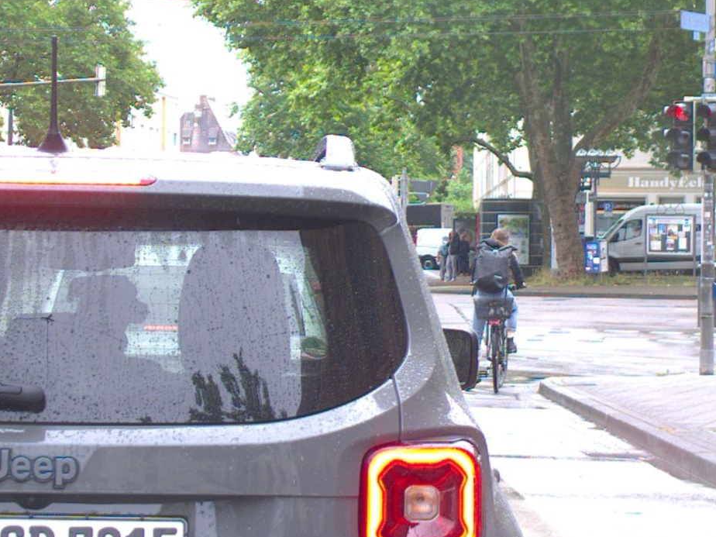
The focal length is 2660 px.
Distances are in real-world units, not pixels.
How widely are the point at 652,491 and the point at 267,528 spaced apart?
12282mm

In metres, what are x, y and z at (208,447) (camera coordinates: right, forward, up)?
(-0.25, 4.39, -0.29)

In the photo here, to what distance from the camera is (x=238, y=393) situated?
4517mm

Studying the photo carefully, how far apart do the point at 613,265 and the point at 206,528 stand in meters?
72.2

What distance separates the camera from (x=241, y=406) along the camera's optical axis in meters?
4.29

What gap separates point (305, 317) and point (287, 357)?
0.09 meters

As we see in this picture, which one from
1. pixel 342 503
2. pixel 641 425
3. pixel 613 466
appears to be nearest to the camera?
pixel 342 503

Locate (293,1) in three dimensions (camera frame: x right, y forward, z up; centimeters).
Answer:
(-181, 7446, 743)

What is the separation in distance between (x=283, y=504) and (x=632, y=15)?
2688 inches

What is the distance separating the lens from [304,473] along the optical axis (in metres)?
4.38

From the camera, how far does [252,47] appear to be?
2942 inches

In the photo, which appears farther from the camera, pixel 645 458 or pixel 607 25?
pixel 607 25

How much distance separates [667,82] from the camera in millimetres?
77664

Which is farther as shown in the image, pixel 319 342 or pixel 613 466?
pixel 613 466

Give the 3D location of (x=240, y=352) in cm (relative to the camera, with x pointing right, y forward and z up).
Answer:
(-20, 445, -14)

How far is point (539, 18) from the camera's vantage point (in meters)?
78.5

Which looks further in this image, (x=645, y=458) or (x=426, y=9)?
(x=426, y=9)

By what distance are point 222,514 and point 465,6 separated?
67.1 meters

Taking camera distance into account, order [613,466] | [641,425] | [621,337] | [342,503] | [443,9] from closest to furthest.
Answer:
[342,503], [613,466], [641,425], [621,337], [443,9]

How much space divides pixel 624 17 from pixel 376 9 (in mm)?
8280

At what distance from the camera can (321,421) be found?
4.45 m

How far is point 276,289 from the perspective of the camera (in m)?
4.51

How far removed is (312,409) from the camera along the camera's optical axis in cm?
444
